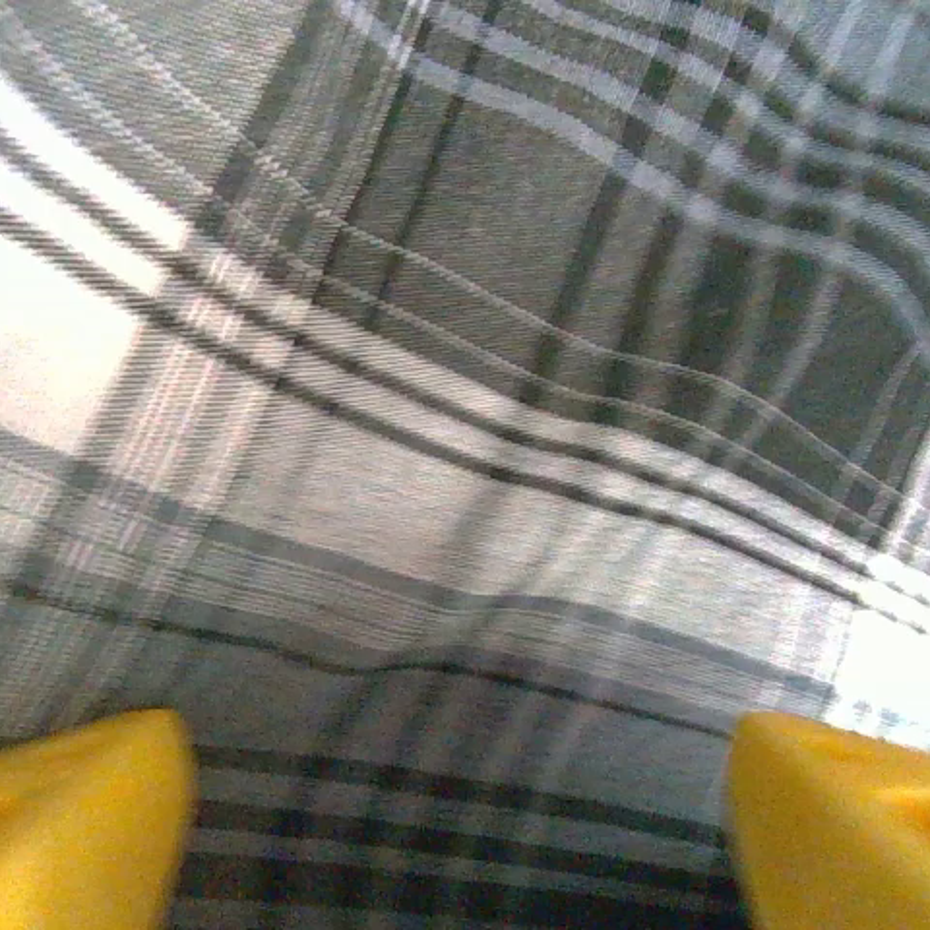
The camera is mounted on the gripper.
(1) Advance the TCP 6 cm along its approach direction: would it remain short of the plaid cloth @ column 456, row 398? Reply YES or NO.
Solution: NO
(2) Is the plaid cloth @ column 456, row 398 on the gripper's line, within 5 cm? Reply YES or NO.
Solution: YES
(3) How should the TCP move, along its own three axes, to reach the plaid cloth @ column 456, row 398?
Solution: right 0.1 cm / up 3.3 cm / forward 3.4 cm
